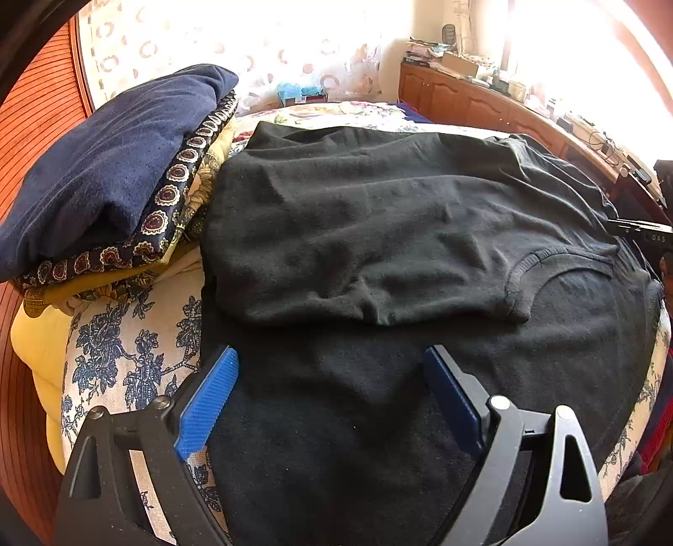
the spot at (383,156) compared to the spot at (352,410), nearer - The spot at (352,410).
distance from the bed at (139,356) to the spot at (291,274) - 9.9 centimeters.
distance from the spot at (383,156) to the spot at (363,278) - 10.9 centimeters.
distance from camera to the bed at (139,356) - 11.2 centimeters.
Euclidean the spot at (277,419)–the spot at (352,410) - 3.1 centimeters.
farther from lens, the spot at (363,278) or the spot at (277,419) - The spot at (363,278).
the spot at (336,413)–the spot at (296,487) distance - 3.6 centimeters.
foreground pick, the spot at (296,487) vs the spot at (291,274) - The spot at (296,487).
